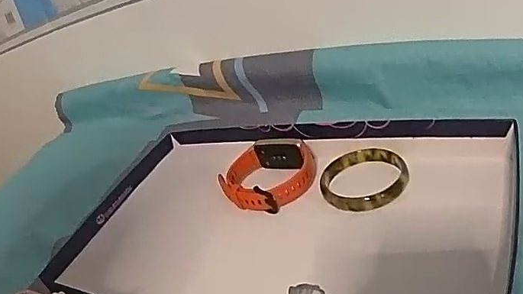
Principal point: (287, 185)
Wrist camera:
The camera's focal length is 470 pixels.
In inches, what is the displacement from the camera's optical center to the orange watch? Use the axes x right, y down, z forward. (-0.8, -1.5, 14.4)
